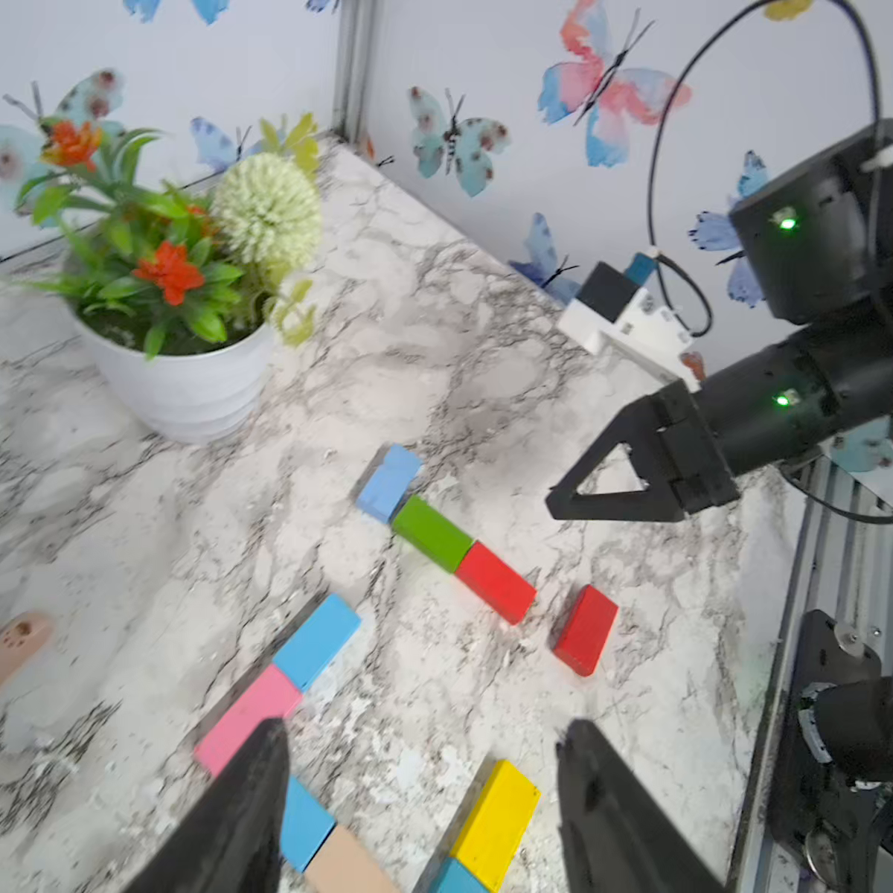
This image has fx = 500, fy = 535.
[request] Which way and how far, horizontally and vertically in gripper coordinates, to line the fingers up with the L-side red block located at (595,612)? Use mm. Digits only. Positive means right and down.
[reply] +139, +196
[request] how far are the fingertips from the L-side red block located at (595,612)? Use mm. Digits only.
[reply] 340
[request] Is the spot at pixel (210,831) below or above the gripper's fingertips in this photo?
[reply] below
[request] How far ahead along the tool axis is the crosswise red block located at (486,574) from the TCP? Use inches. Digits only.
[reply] 9.6
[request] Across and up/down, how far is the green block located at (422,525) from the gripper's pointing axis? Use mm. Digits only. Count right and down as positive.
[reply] +1, +136
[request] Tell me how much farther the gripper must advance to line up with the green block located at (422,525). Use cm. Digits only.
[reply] 26.5
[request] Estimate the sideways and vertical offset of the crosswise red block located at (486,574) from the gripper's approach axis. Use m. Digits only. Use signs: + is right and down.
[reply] +0.050, +0.165
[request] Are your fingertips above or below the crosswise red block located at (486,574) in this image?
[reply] below
